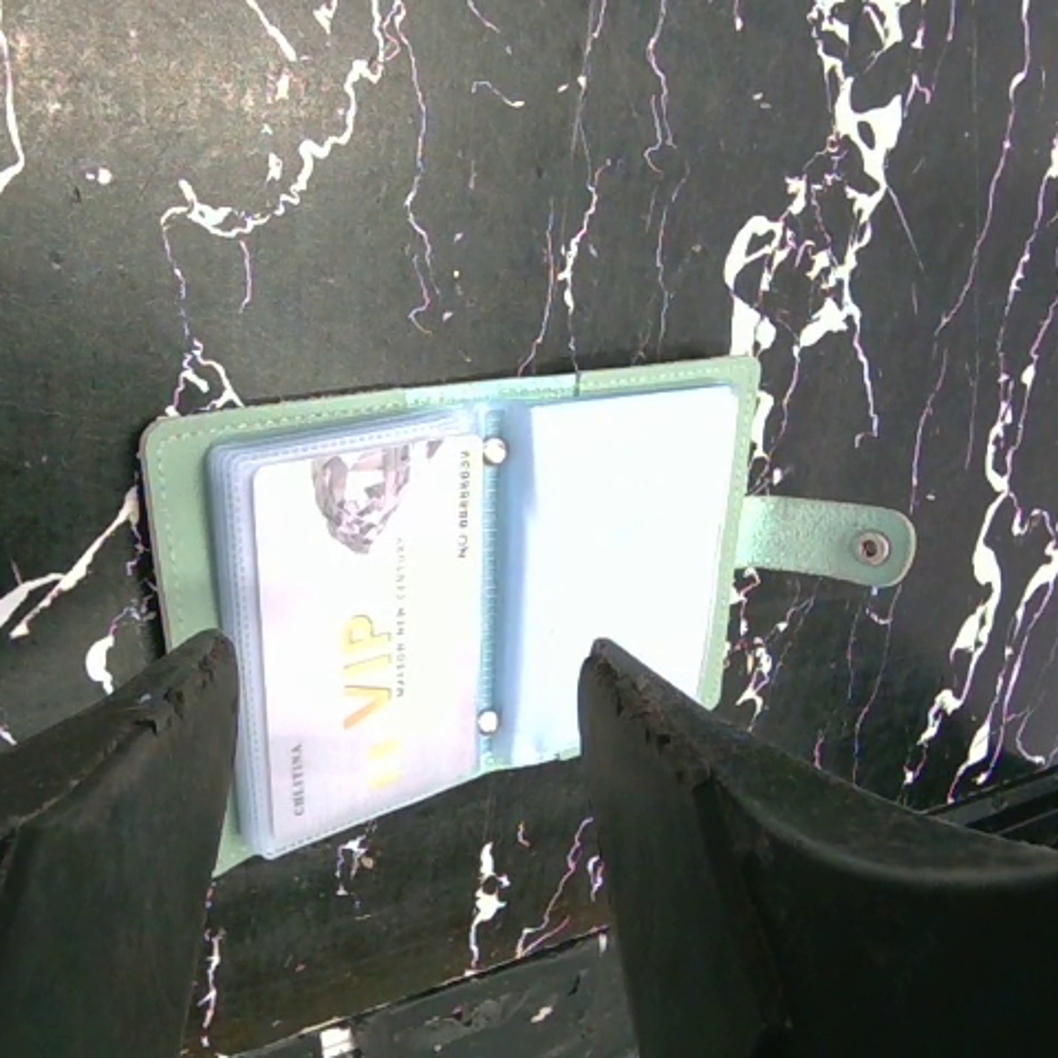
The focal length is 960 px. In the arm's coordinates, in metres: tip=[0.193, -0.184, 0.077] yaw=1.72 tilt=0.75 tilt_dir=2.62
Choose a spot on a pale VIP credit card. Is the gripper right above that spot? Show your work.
Pale VIP credit card: pixel (369, 516)
Where the gripper would land: (282, 560)
Error right in the picture ~ 0.019 m
Error up in the picture ~ 0.006 m
Picture right, in the arm's axes = (cos(yaw), sin(yaw)) = (cos(1.72), sin(1.72)) = (-0.149, 0.989)
Picture up, in the arm's axes = (-sin(yaw), cos(yaw)) = (-0.989, -0.149)
Move = error right * picture right + error up * picture up = 0.019 * (-0.149, 0.989) + 0.006 * (-0.989, -0.149) = (-0.009, 0.018) m
Target = tip + move = (0.193, -0.184) + (-0.009, 0.018) = (0.184, -0.166) m
Length of the move = sqrt((-0.009)**2 + 0.018**2) = 0.02012 m
Lined up (within 0.02 m)? 0.02012 >= 0.02, so no
